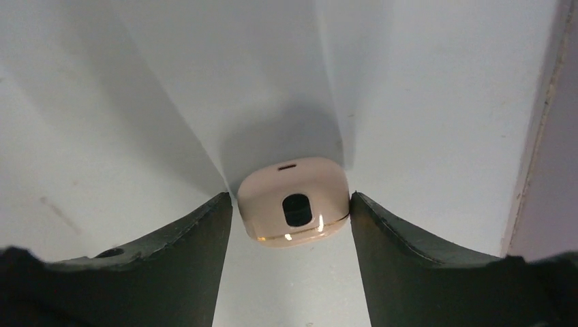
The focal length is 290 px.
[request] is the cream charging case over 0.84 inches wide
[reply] yes
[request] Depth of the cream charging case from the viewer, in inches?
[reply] 5.2
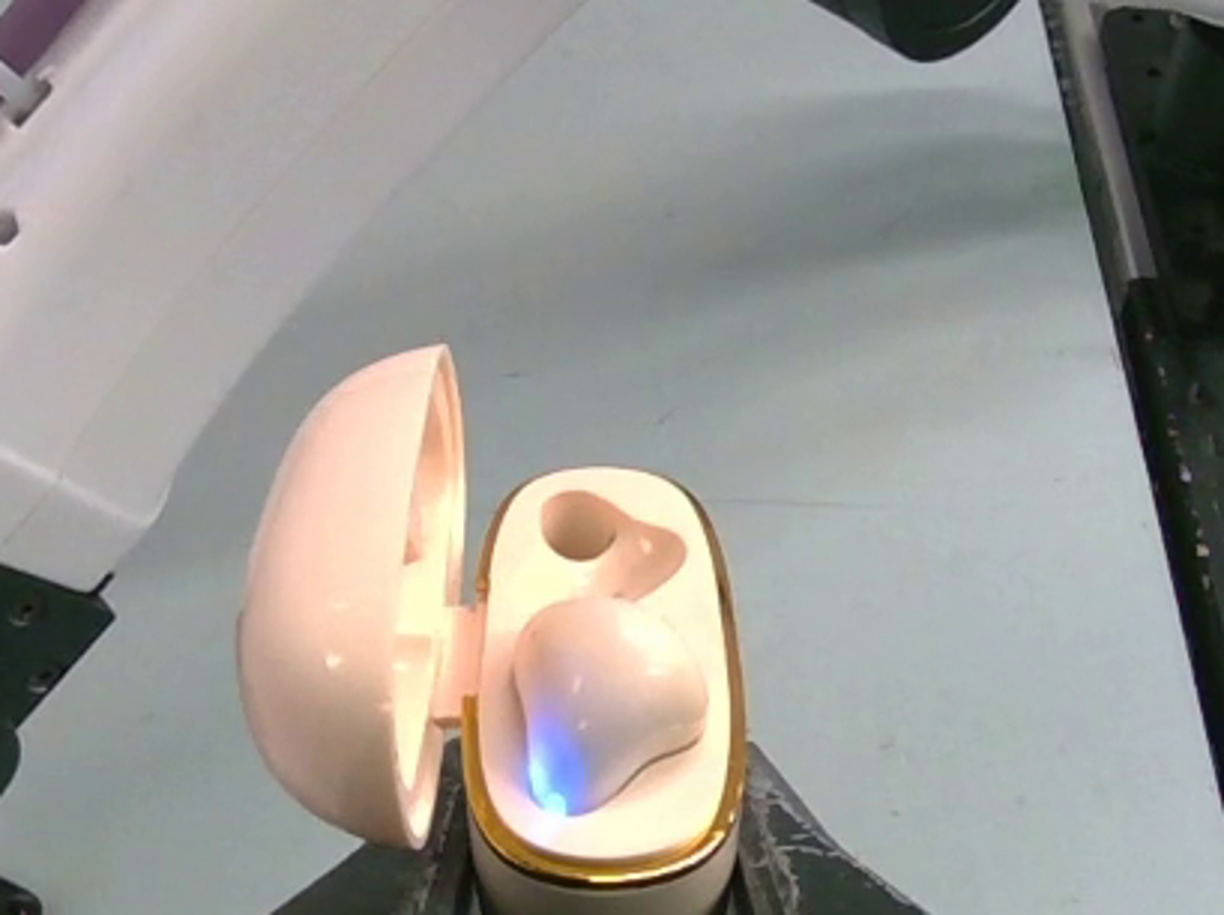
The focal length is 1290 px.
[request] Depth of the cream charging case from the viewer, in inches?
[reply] 3.6
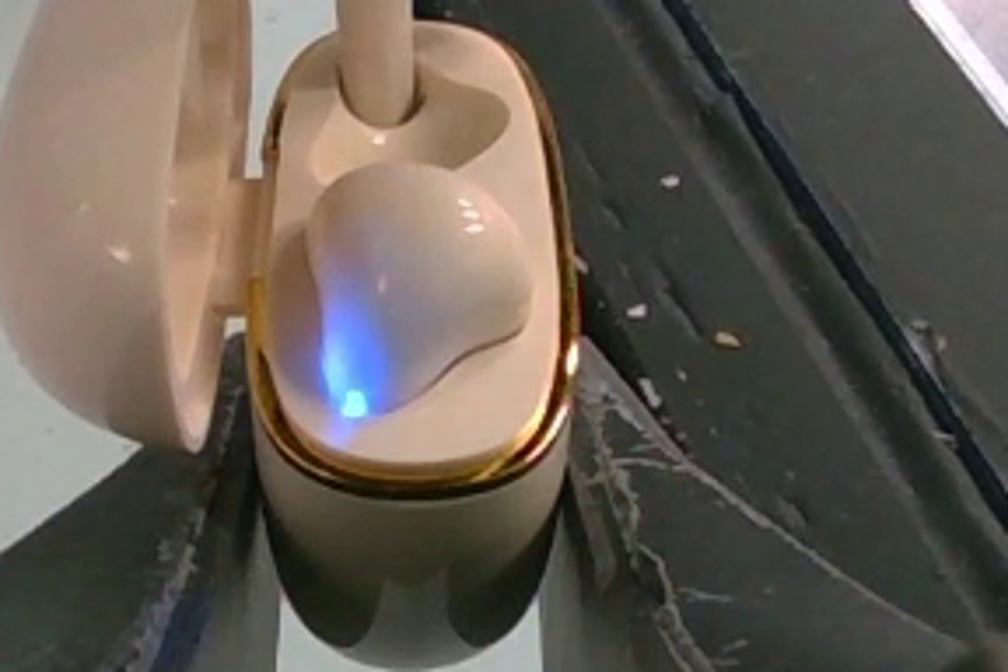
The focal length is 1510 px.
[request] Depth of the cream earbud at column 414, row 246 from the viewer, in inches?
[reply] 3.9
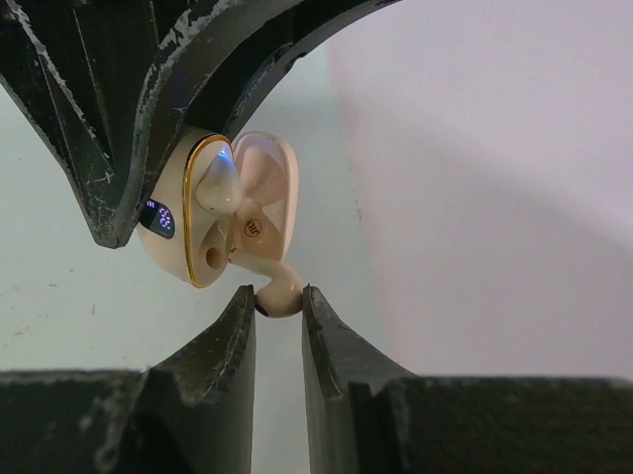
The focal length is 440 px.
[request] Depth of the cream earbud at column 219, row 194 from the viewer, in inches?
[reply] 5.0
